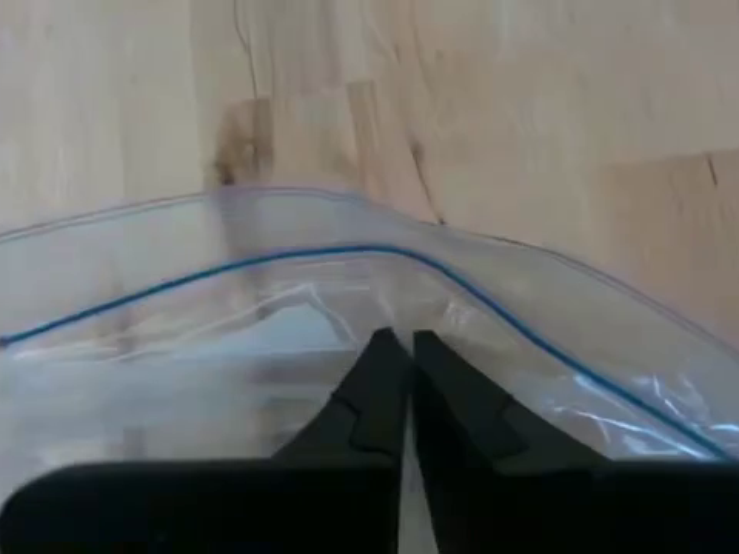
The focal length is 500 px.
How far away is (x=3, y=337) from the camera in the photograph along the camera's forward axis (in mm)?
94

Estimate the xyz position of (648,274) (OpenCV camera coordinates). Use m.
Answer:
(0.048, 0.000, 0.085)

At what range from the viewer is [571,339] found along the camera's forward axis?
0.088m

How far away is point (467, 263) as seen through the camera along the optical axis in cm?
9.0

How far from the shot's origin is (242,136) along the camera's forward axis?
9.6 centimetres

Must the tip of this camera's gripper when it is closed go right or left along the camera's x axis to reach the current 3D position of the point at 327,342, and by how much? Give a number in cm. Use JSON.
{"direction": "left", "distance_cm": 1.9}

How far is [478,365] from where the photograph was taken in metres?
0.092

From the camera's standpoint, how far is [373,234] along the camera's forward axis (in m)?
0.093

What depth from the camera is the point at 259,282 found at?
0.094m

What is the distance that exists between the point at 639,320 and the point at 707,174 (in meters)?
0.028

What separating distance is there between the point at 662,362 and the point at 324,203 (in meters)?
0.065

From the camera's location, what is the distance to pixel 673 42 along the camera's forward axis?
0.093 meters

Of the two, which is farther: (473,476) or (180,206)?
(180,206)

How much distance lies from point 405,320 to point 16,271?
0.245 feet

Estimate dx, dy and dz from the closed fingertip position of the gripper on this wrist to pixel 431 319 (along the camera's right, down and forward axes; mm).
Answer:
(1, -10, -16)

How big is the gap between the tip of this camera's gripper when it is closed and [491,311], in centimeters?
2.5

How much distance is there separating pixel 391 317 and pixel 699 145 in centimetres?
6.2

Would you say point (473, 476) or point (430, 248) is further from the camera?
point (430, 248)

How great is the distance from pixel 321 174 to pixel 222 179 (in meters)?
0.019

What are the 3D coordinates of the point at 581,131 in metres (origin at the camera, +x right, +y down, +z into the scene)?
(0.037, -0.026, 0.088)

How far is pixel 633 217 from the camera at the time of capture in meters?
0.086

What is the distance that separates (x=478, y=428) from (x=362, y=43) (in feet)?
0.232

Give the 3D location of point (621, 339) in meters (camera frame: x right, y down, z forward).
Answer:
(0.044, 0.011, 0.087)
